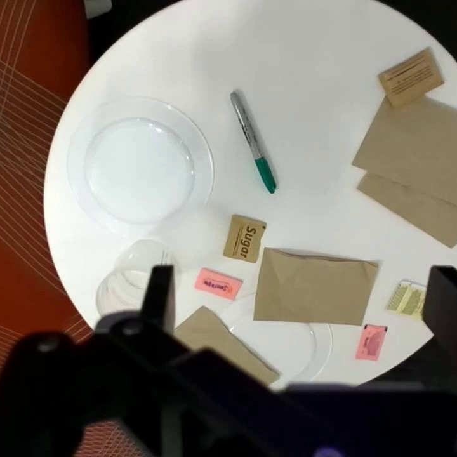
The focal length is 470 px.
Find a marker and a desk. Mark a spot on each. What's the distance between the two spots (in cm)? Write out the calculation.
Marker: at (252, 139), depth: about 57.5 cm
Desk: at (315, 77), depth: about 55.2 cm
Offset in the image plane: about 10.1 cm
Depth offset = 57.5 - 55.2 = 2.3 cm
Total distance = sqrt(offset in the image plane^2 + depth offset^2) = sqrt(10.1^2 + 2.3^2) = 10.4 cm
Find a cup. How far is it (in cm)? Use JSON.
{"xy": [127, 286], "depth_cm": 67.1}
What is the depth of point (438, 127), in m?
0.571
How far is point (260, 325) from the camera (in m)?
0.691
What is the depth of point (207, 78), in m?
0.555
